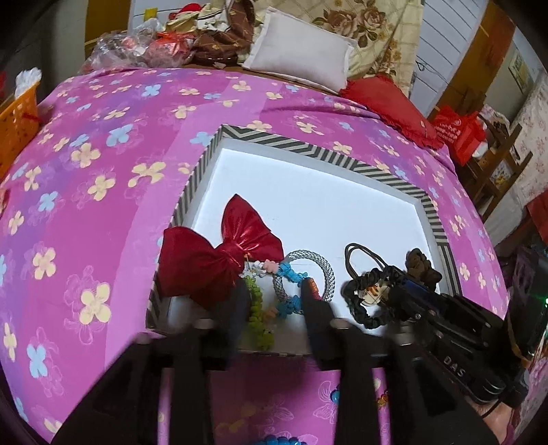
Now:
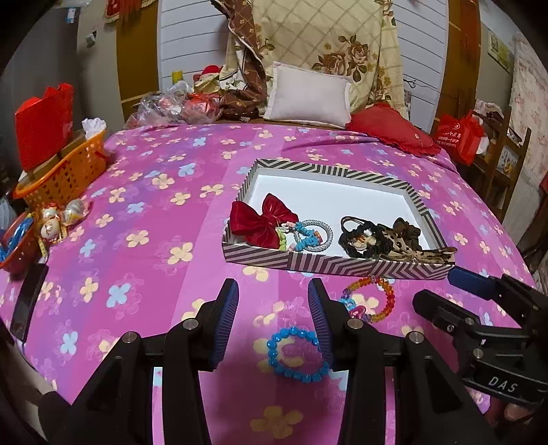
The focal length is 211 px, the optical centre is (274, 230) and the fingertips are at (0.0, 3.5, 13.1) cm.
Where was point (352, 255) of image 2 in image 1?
[360, 321]
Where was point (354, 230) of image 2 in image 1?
[365, 275]
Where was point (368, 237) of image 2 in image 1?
[382, 286]
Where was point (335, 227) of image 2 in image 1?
[337, 262]
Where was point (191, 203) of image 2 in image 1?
[114, 198]
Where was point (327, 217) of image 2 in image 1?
[326, 241]
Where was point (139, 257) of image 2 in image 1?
[48, 302]
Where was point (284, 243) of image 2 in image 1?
[257, 303]
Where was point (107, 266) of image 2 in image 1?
[20, 309]
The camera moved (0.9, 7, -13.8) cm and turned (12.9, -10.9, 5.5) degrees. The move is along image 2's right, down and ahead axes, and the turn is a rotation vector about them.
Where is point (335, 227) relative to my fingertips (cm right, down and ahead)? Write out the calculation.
Same point in image 1: (337, 262)
Lens distortion: small
Without the rotation = (337, 262) rotated by (-12.9, 10.9, -5.5) degrees = (396, 309)
Shift in y = 309 - 227 = 82 px
Pixels from centre = 309 - 230 = 79 px
Depth = (focal length * move down - pixels from centre * move ahead) / shift = (211 * 7 - 79 * (-13.8)) / 82 = (1477 - (-1090.2)) / 82 = 2567.2 / 82 = 31.3 cm
Right of the camera: about 9.4 cm
Down from the camera: about -0.4 cm
From the fingertips = (right, down, depth) - fingertips = (9.4, -0.4, 31.3) - (0.0, 3.5, 13.1) = (9.4, -3.9, 18.2) cm
If I closed now, would that point be between the fingertips? no
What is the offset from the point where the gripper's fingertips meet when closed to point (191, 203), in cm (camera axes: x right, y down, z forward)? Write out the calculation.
Same point in image 1: (114, 198)
Lens distortion: noticeable, but triangulation still works here
Without the rotation = (114, 198) rotated by (-12.9, 10.9, -5.5) degrees = (170, 259)
Shift in y = 259 - 203 = 56 px
Pixels from centre = 259 - 230 = 29 px
Depth = (focal length * move down - pixels from centre * move ahead) / shift = (211 * 7 - 29 * (-13.8)) / 56 = (1477 - (-400.2)) / 56 = 1877.2 / 56 = 33.5 cm
Right of the camera: about -14.0 cm
Down from the camera: about -4.5 cm
From the fingertips = (right, down, depth) - fingertips = (-14.0, -4.5, 33.5) - (0.0, 3.5, 13.1) = (-14.0, -8.0, 20.4) cm
If I closed now, would that point be between the fingertips? no
